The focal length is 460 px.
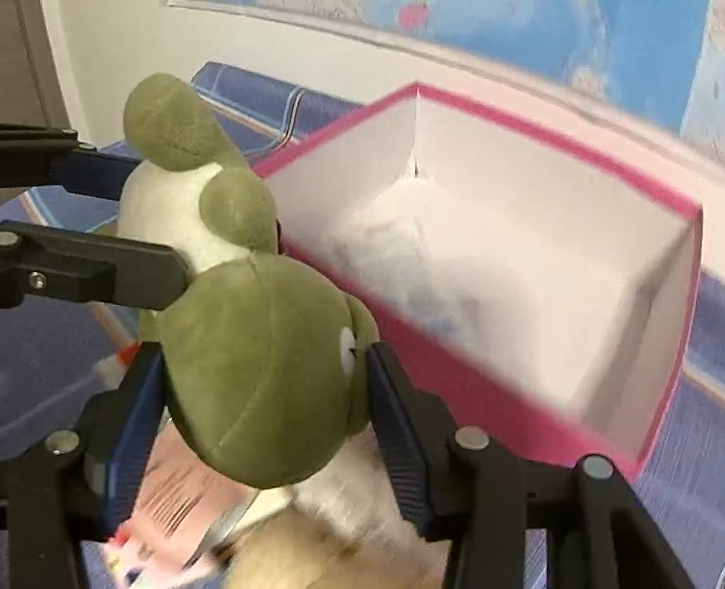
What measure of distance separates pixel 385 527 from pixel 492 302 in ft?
0.651

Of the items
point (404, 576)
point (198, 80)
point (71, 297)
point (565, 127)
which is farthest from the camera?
point (198, 80)

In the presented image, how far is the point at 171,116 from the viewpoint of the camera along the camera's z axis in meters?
0.112

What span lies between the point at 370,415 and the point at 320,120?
18.27 inches

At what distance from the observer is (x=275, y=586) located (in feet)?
0.589

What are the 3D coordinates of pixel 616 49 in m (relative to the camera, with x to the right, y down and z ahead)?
(0.217, -0.182, 0.286)

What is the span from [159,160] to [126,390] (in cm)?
6.9

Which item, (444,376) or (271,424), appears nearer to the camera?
(271,424)

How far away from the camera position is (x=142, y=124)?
0.111 meters

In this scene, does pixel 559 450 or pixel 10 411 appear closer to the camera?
pixel 559 450

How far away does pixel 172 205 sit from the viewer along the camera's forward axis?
11.9cm

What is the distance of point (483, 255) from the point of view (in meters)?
0.398

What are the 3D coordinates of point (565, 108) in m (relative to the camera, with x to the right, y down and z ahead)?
(0.187, -0.153, 0.349)

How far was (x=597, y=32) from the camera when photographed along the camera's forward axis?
0.289 meters

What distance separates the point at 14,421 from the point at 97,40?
1.078 m

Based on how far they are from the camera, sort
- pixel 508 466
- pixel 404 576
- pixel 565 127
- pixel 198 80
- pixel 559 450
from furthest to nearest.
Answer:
pixel 198 80
pixel 565 127
pixel 404 576
pixel 559 450
pixel 508 466

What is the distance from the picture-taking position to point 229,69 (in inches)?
23.02

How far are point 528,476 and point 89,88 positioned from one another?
1464 mm

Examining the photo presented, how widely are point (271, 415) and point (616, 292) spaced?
0.367 m

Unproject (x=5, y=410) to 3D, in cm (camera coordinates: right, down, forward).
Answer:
(-25.1, 9.6, 24.9)

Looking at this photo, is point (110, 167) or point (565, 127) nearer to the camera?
point (110, 167)

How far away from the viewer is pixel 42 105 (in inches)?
43.47

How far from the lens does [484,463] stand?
3.00 inches
